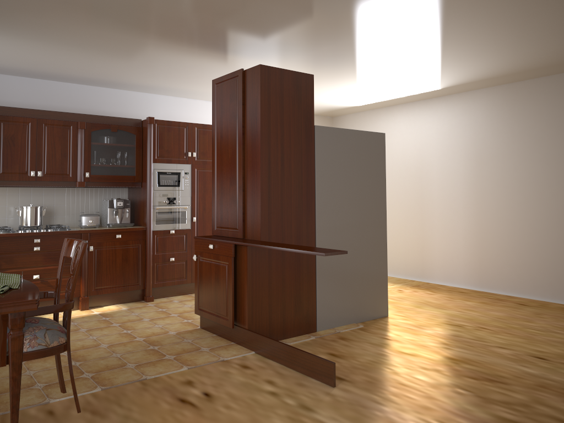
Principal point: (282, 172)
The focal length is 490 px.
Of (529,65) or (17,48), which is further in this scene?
(529,65)

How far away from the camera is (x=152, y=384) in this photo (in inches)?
118

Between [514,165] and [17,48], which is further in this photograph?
[514,165]

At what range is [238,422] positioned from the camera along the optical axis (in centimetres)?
248

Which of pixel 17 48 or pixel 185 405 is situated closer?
pixel 185 405

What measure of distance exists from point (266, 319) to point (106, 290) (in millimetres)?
2178

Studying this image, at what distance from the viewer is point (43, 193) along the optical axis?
17.4 feet

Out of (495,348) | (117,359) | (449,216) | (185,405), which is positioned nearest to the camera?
(185,405)

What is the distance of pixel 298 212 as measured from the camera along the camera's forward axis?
159 inches

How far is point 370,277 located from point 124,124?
3.14 meters

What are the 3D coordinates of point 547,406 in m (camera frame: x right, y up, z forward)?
(1.44, -1.27, 2.64)

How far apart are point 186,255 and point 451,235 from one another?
3329mm

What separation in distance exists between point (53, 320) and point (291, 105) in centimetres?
245

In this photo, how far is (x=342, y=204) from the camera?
4.34m

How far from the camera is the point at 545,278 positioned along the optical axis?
531 cm

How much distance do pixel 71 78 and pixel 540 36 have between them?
461 centimetres

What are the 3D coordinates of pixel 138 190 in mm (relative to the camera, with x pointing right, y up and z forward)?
(-1654, -211, 5613)

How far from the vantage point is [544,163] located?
5.35 meters

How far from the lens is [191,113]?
645 centimetres

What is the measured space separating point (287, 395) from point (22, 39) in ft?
11.3

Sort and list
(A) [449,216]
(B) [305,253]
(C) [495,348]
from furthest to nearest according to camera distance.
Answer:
(A) [449,216]
(C) [495,348]
(B) [305,253]

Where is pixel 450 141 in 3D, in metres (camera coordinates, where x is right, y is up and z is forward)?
(2.18, 0.40, 6.28)

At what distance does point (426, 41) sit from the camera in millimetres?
4122
